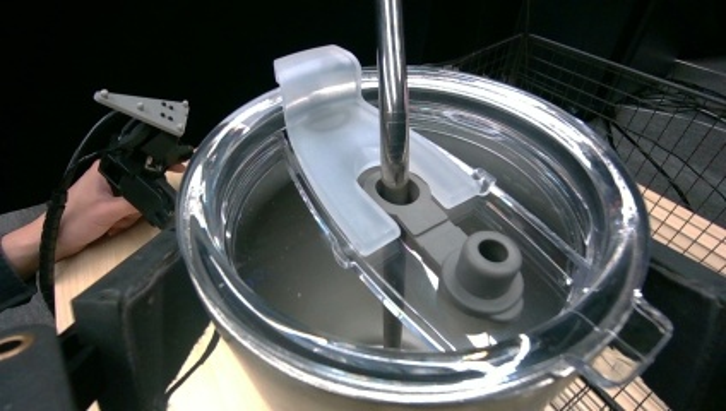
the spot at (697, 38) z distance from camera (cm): 173.4
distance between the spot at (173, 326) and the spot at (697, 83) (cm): 246.6
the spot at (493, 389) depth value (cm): 5.1
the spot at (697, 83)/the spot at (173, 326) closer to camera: spot at (173, 326)
